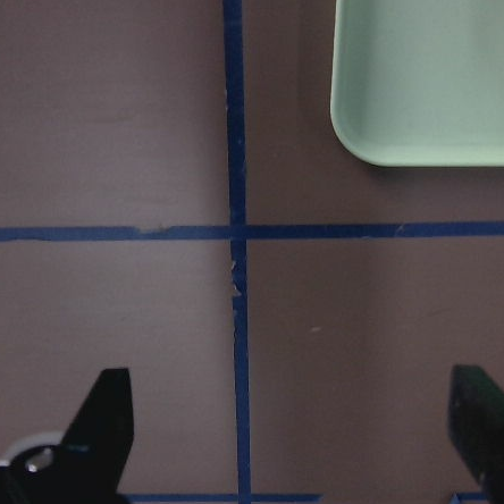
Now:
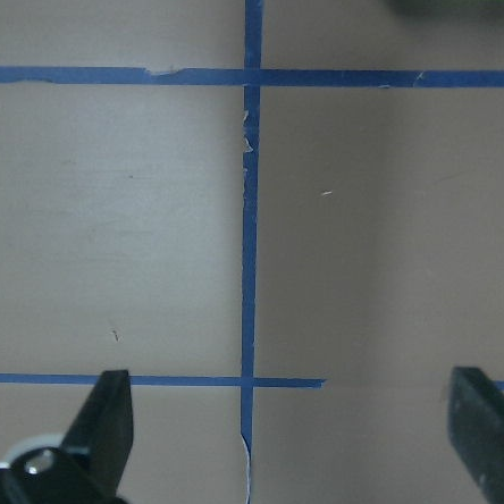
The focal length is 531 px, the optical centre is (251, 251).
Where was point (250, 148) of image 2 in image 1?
[238, 292]
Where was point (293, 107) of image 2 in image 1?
[279, 256]
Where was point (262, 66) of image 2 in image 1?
[247, 223]
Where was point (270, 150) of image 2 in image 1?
[258, 294]
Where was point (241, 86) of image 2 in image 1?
[227, 240]
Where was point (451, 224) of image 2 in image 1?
[438, 355]
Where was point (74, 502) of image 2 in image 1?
on the gripper
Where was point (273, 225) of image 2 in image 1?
[263, 359]
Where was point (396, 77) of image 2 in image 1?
[378, 229]
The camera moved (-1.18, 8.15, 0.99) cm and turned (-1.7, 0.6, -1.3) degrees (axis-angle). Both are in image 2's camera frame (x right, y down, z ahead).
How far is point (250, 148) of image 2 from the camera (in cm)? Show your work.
Match in image 1: (238, 292)
Lens distortion: small
Corrected for the turn = (238, 292) rotated by (1.7, -0.6, 1.3) degrees = (232, 276)
Shift in y = 276 − 148 = 128 px
Pixels from centre = 276 − 251 = 25 px
Depth = (focal length × move down − pixels from centre × move ahead) ÷ shift = (531 × 8.15 − 25 × 0.99) ÷ 128 = (4327.65 − 24.75) ÷ 128 = 4302.9 ÷ 128 = 33.6 cm
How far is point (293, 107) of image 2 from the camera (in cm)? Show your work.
Match in image 1: (279, 256)
Lens distortion: small
Corrected for the turn = (279, 256) rotated by (1.7, -0.6, 1.3) degrees = (273, 241)
Shift in y = 241 − 107 = 134 px
Pixels from centre = 241 − 251 = -10 px
Depth = (focal length × move down − pixels from centre × move ahead) ÷ shift = (531 × 8.15 − (-10) × 0.99) ÷ 134 = (4327.65 − (-9.9)) ÷ 134 = 4337.55 ÷ 134 = 32.4 cm
